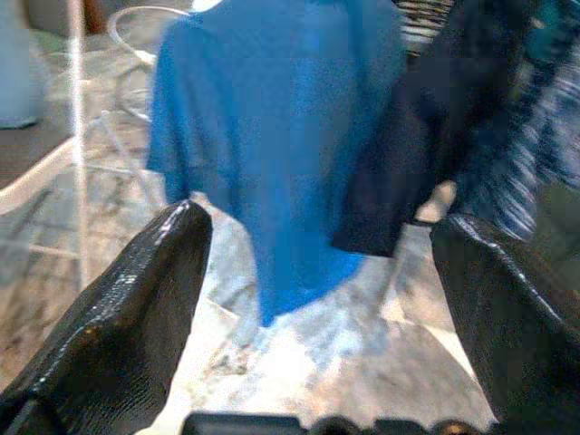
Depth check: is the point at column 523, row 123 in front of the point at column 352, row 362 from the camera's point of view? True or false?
True
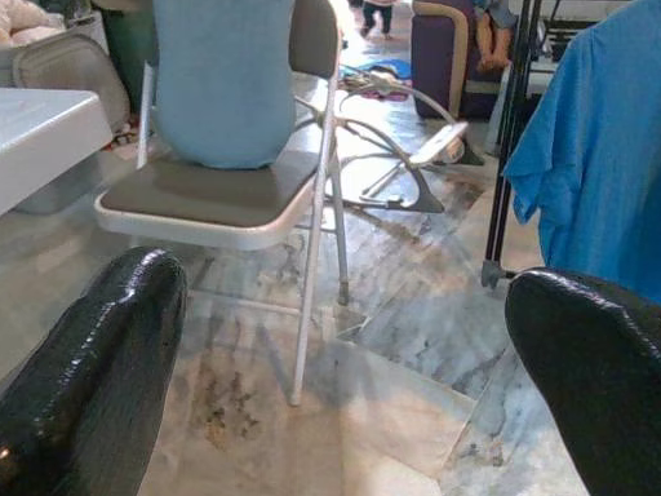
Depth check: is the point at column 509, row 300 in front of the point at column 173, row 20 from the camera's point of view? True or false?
True
